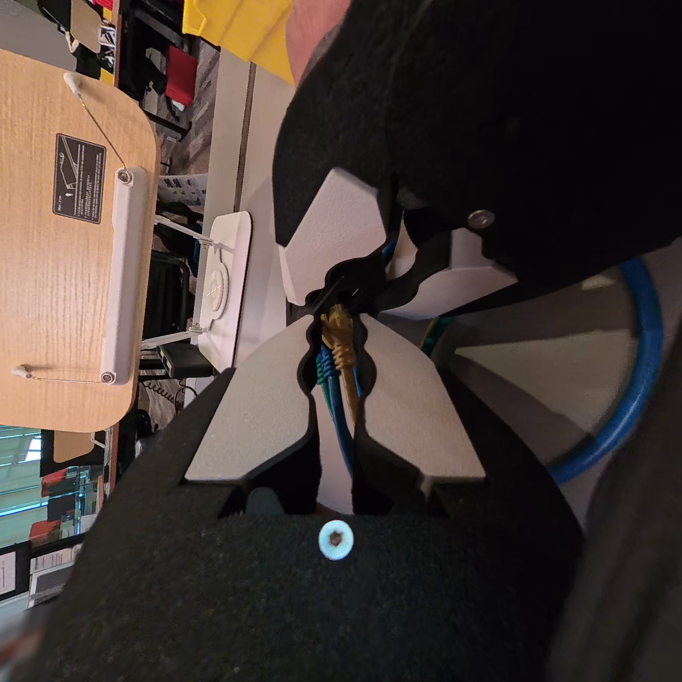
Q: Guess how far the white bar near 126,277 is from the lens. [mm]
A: About 273 millimetres.
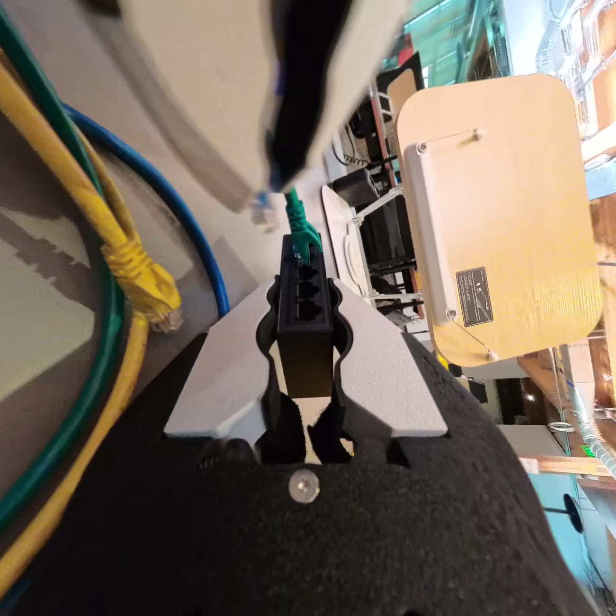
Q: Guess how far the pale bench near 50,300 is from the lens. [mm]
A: About 87 millimetres.
